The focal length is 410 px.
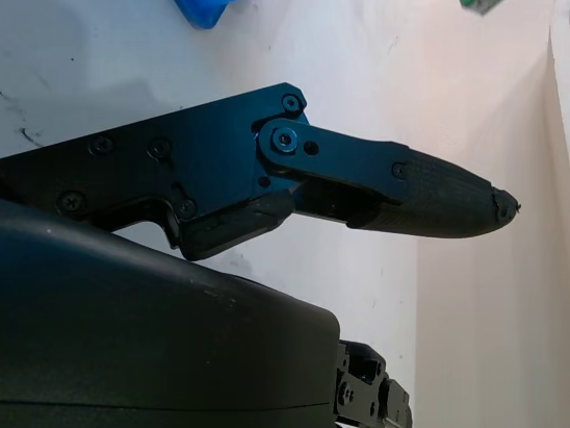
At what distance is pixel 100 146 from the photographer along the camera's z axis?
7.5cm

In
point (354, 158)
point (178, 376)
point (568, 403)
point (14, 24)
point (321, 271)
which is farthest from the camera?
point (568, 403)

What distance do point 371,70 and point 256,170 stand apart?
0.433 metres

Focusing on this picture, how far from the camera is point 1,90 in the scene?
13.1 centimetres

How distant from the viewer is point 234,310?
6.9 centimetres

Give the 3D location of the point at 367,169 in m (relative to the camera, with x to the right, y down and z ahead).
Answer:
(0.018, -0.010, 0.088)

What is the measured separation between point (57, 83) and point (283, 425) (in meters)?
0.135

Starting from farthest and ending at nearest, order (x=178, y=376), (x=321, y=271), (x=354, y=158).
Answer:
(x=321, y=271), (x=354, y=158), (x=178, y=376)

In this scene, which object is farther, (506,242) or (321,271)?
(506,242)

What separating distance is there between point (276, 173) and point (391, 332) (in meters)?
0.431

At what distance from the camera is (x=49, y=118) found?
0.469 feet

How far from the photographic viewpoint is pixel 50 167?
0.236 ft

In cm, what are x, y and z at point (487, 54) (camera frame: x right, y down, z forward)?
(37.9, -29.9, 73.5)

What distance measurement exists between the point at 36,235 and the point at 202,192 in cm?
3.2

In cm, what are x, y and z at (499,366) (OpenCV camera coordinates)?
(28.3, 20.1, 52.0)

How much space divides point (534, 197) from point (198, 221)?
64.8 centimetres

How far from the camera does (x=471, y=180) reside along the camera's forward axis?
0.096 metres

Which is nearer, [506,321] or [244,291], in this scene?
[244,291]

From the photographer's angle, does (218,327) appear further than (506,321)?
No

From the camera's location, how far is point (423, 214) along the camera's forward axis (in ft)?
0.301

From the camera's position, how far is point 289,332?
78mm

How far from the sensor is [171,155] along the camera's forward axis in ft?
0.260

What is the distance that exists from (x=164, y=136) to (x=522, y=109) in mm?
742
